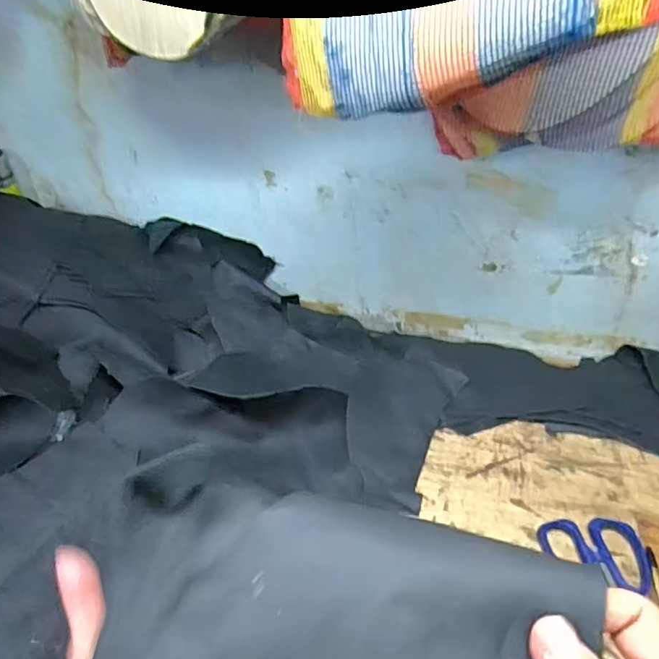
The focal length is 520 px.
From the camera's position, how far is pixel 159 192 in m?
0.716

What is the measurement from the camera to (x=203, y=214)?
727 millimetres

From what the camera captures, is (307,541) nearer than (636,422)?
Yes

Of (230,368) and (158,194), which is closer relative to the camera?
(230,368)

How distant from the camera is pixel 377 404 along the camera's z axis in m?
0.585

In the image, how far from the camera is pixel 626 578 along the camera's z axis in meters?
0.449

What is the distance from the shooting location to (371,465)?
0.544 metres

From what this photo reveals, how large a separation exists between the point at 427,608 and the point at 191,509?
0.099 m

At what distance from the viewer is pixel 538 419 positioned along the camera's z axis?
0.604m

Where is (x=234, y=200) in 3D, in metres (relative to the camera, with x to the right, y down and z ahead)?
(-0.128, -0.167, 0.704)

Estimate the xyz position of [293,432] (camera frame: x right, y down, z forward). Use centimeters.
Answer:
(-4.1, 11.3, 55.7)

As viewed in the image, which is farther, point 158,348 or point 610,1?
point 158,348

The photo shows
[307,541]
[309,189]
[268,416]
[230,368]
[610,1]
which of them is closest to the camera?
[307,541]

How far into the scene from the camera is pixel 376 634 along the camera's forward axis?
0.178 metres

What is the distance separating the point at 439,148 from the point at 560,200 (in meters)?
0.141

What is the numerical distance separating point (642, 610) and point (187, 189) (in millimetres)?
661

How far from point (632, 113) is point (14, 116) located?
71.0cm

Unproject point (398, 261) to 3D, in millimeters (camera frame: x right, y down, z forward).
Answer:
(86, -83, 701)

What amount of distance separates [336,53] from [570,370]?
45.3 cm

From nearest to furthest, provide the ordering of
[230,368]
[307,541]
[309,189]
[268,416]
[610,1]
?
[307,541] → [610,1] → [268,416] → [230,368] → [309,189]

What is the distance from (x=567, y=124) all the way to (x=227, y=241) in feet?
1.439

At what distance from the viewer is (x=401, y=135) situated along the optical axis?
61.1 centimetres

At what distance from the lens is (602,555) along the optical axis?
0.457m
